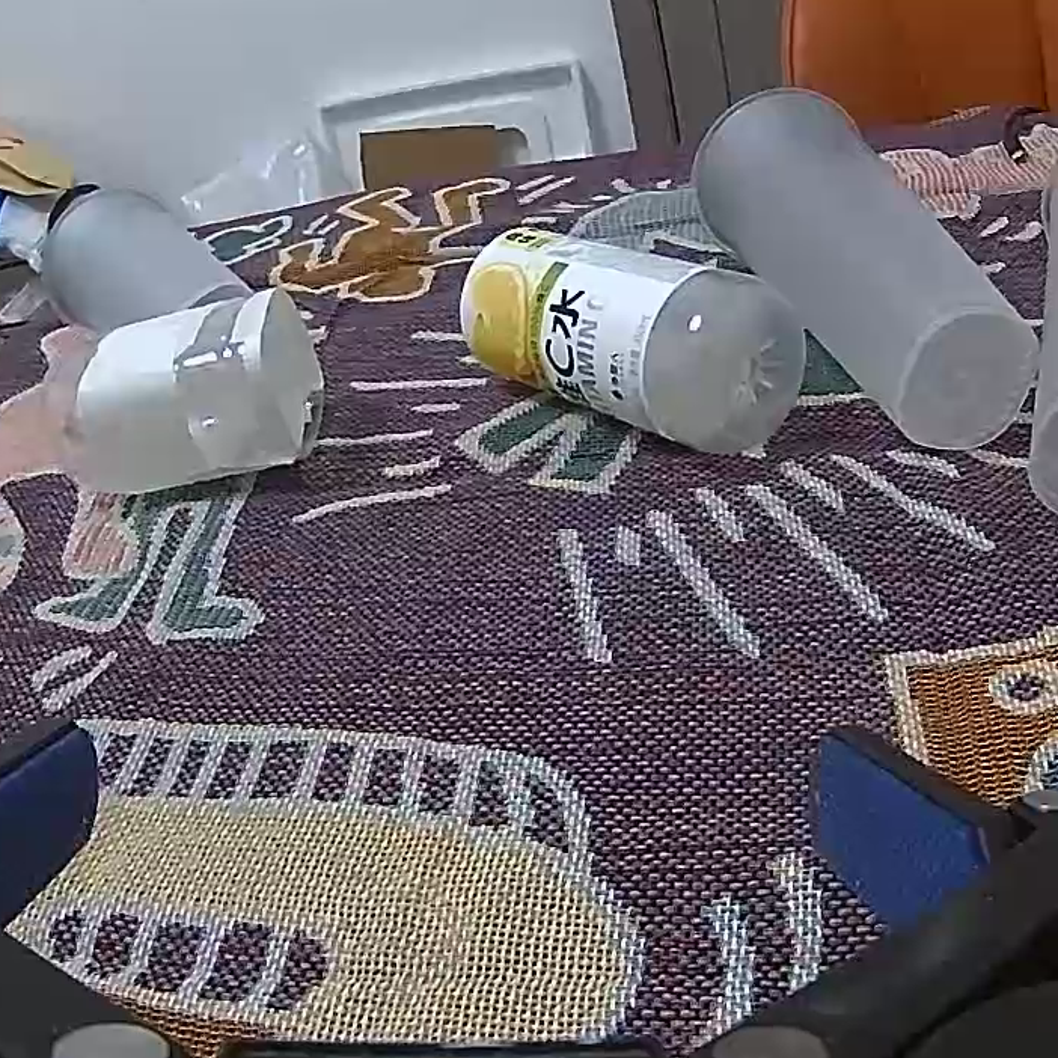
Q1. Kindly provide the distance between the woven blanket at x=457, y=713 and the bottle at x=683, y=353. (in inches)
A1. 5.4

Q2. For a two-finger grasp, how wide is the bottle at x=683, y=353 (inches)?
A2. 2.3

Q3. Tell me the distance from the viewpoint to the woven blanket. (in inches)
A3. 12.2

